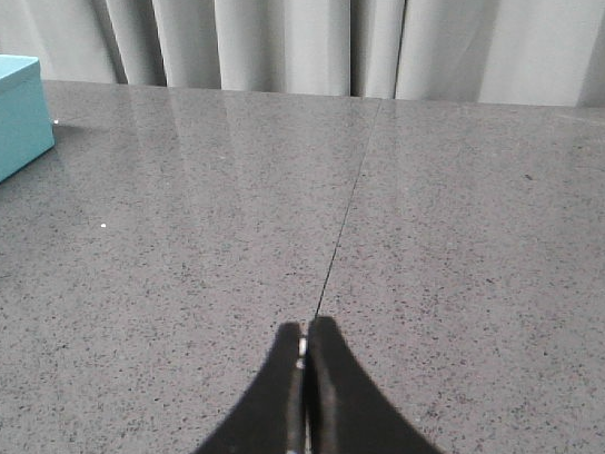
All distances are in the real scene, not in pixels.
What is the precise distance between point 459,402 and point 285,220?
226 mm

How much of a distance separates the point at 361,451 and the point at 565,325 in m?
0.361

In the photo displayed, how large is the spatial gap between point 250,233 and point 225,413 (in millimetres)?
185

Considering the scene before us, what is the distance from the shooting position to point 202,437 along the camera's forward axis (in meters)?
0.320

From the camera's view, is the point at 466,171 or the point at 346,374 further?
the point at 466,171

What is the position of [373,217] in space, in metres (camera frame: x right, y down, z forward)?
(0.064, -0.009, 0.498)

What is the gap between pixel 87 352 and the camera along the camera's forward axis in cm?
37.7

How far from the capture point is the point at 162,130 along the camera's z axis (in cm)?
66.6

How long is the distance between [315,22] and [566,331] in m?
0.480

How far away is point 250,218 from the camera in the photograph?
19.79 inches

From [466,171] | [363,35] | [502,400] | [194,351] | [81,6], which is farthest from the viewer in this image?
[81,6]

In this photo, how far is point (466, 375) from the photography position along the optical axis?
34.9 centimetres

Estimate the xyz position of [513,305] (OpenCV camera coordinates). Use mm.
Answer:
(152, 56, 399)

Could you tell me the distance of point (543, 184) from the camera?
1.754 ft

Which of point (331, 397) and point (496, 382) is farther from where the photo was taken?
point (496, 382)

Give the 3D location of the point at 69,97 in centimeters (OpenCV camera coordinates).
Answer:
(-32.5, -18.1, 76.4)

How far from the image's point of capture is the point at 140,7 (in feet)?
2.518

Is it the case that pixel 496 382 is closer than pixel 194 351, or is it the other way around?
pixel 496 382

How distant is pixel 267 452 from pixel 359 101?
0.684 metres

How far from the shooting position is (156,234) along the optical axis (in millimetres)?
488

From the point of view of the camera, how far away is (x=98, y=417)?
334mm

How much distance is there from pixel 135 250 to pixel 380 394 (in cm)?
41.5

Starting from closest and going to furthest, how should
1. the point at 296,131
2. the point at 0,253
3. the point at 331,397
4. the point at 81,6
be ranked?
the point at 331,397
the point at 0,253
the point at 296,131
the point at 81,6
